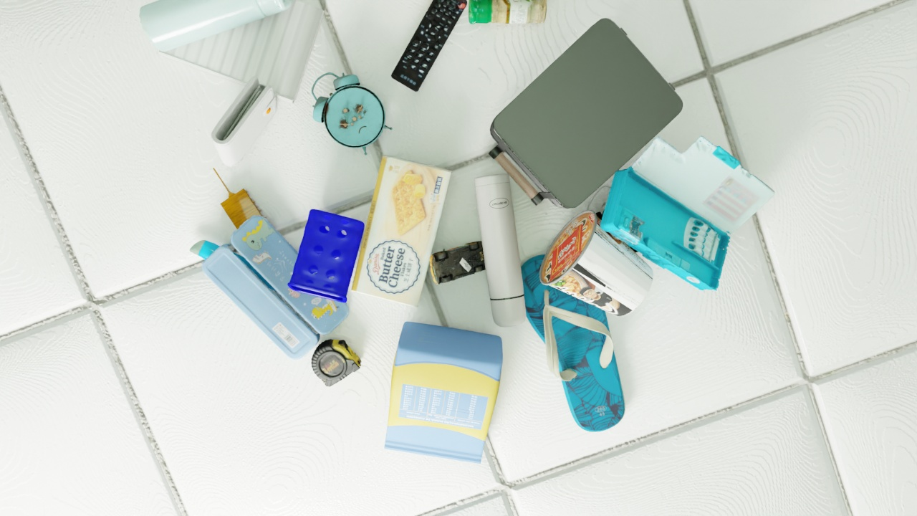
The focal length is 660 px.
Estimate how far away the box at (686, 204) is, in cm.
92.3
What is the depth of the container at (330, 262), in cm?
95.2
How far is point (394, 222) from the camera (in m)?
0.947
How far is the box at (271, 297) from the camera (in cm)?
98.7
